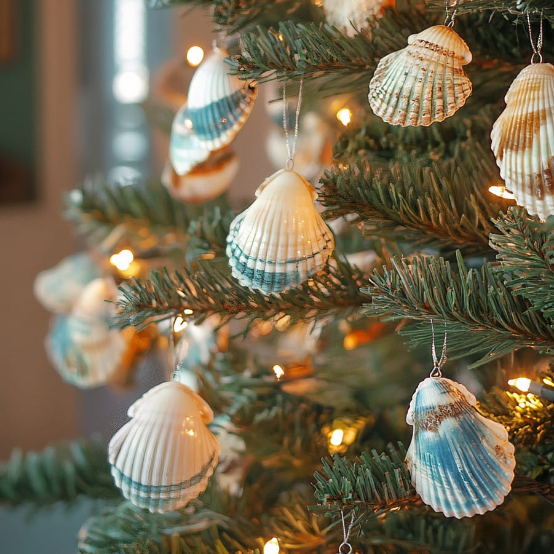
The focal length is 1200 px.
- Using depth, how far is the teal striped shell ornament near (457, 451) from the scallop shell near (541, 139)? Measure in centimeters. Tell me briefly.
- Estimated: 15.4 centimeters.
- Using depth, how far is the surface at (121, 341) from the surface at (102, 217)? Measure in centimeters. Tell me briefly.
- Estimated: 9.1 centimeters.
- Using depth, how far is the surface at (408, 283) from the surface at (248, 425)? Measure in centimeters. Tell me briefly.
- Estimated: 20.8 centimeters.
- depth from camera for the teal striped shell ornament near (457, 451)
Measure in centimeters. Tell me briefly.
- 57.3 centimeters or so.
